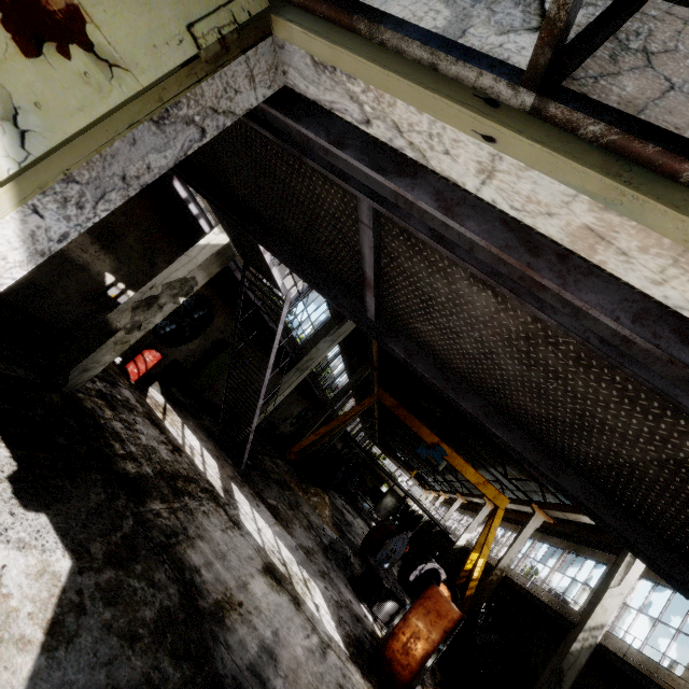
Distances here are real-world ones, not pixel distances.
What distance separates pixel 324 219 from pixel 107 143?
5.71 feet

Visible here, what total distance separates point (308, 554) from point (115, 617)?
7.15 metres

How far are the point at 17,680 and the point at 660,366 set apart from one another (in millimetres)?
4432

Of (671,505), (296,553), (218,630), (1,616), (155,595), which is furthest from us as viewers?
(296,553)

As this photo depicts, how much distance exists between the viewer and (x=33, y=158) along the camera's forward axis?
1.27 meters

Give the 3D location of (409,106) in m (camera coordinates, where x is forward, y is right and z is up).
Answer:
(1.38, 0.26, 0.96)

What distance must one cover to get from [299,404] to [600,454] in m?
24.5

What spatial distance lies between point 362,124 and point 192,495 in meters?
7.38

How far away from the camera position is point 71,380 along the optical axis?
598 centimetres

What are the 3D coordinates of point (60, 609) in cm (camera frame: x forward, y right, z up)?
(309, -255, -238)

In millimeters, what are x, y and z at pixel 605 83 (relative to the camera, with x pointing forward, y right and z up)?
(1214, 920, 920)

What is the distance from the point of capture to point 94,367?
616 centimetres

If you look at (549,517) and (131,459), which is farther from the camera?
(549,517)

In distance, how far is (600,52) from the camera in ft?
4.19

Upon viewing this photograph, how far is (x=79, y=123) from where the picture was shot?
1.30 meters

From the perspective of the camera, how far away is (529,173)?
1.22 m

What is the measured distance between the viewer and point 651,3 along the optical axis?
4.44 feet

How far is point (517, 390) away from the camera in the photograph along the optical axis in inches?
105

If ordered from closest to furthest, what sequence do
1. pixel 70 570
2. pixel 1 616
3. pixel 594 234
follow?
pixel 594 234
pixel 1 616
pixel 70 570

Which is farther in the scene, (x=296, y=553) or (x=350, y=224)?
(x=296, y=553)

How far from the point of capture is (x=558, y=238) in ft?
4.35

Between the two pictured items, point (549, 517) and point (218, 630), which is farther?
point (549, 517)

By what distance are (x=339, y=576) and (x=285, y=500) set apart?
3.25 meters
